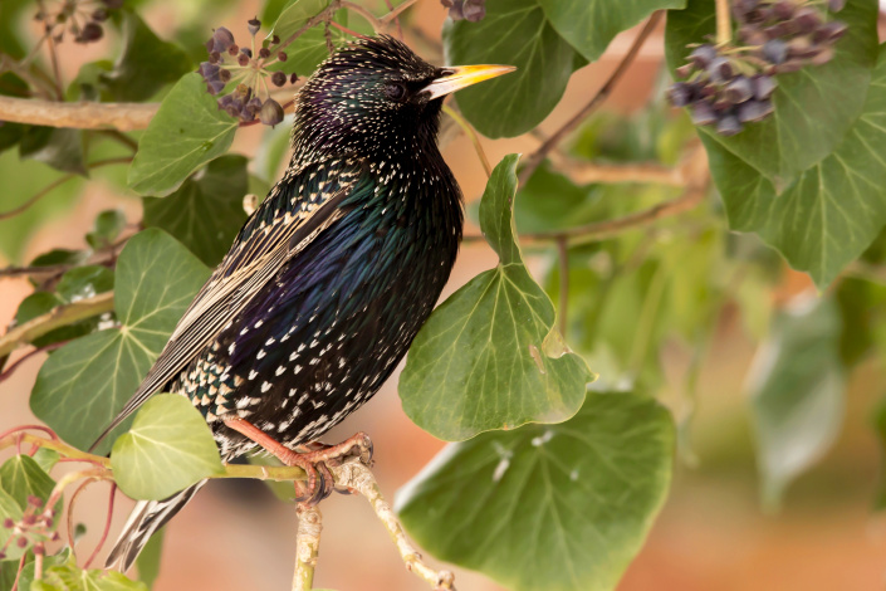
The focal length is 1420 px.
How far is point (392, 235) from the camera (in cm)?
42.0
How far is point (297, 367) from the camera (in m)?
0.431
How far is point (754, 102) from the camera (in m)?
0.376
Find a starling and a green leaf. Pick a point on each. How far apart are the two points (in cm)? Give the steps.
Starling: pixel (321, 270), depth ≈ 42.2 cm
Green leaf: pixel (493, 343), depth ≈ 41.1 cm
Gap in the image plane ≈ 5.5 cm
Depth gap = 42.2 - 41.1 = 1.1 cm
Straight-line distance = √(gap in the image plane² + depth gap²) = √(5.5² + 1.1²) = 5.6 cm
